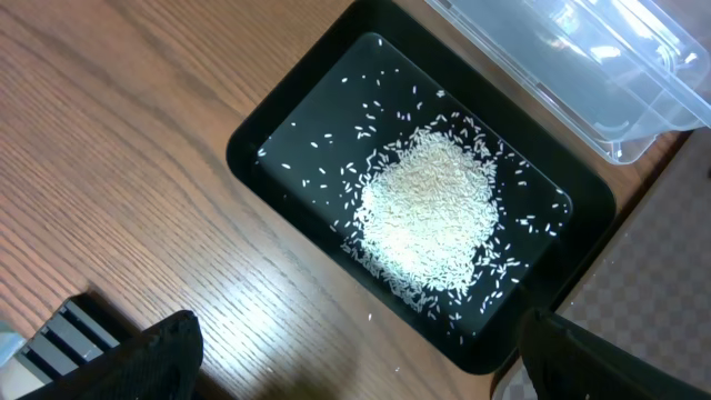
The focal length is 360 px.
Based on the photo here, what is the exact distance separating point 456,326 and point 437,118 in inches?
7.14

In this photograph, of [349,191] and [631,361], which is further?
[349,191]

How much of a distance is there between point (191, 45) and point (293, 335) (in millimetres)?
268

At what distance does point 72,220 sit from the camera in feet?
0.993

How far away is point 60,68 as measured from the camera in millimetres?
311

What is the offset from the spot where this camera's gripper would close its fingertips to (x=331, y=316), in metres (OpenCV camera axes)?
(-0.022, 0.064, 0.211)

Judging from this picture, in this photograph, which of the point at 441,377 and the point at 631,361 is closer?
the point at 631,361

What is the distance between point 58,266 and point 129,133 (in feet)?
0.411

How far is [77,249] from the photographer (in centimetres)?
30.1

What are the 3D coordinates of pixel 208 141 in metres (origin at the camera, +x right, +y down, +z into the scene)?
(-0.130, -0.051, 0.312)

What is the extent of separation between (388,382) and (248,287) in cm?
14.4

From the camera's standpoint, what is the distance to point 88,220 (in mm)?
303

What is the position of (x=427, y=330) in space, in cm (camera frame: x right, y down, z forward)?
(5.8, 11.0, 30.6)

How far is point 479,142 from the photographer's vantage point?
0.321 m

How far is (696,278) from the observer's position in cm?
32.0

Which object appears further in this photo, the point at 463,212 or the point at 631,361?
the point at 463,212

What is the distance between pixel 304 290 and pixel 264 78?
0.188 meters

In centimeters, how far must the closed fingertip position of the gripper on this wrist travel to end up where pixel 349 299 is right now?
21.8

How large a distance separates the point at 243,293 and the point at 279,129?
0.471 feet

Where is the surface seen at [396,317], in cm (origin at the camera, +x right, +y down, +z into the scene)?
(3.2, 9.9, 30.9)

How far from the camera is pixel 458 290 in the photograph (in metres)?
0.310

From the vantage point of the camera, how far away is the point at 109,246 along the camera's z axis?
302mm

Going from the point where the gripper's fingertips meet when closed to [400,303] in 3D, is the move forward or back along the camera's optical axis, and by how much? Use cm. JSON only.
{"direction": "forward", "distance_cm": 21.2}

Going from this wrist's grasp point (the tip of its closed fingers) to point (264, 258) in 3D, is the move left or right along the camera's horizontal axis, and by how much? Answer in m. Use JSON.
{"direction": "left", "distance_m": 0.079}

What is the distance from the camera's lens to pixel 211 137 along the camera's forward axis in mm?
312
